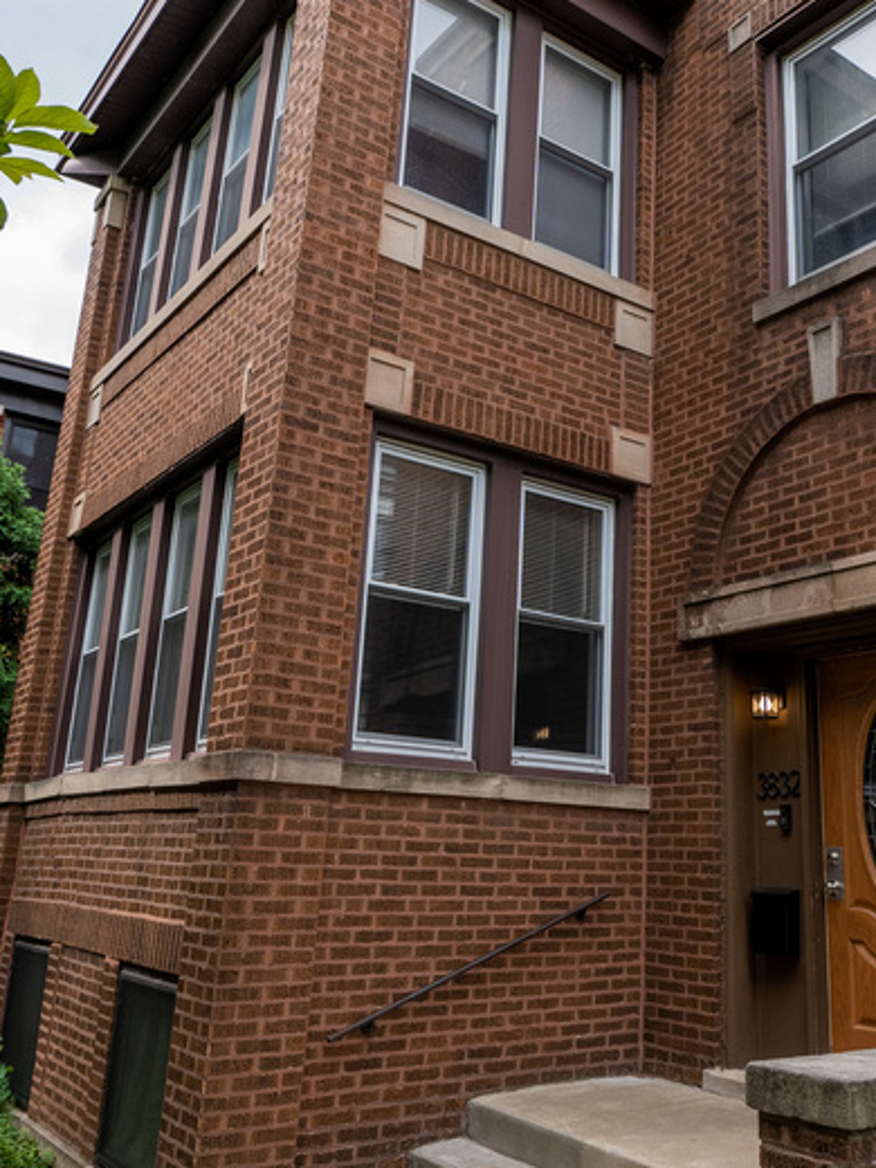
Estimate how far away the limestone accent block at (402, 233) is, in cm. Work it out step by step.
Edge pixels: (403, 208), (403, 266)
Physical span ≈ 32.2 cm
Span in pixels = 266 − 208 = 58 px
Focal length ≈ 1080 px
Depth = focal length × physical span ÷ span in pixels = 1080 × 32.2 ÷ 58 = 599.6 cm
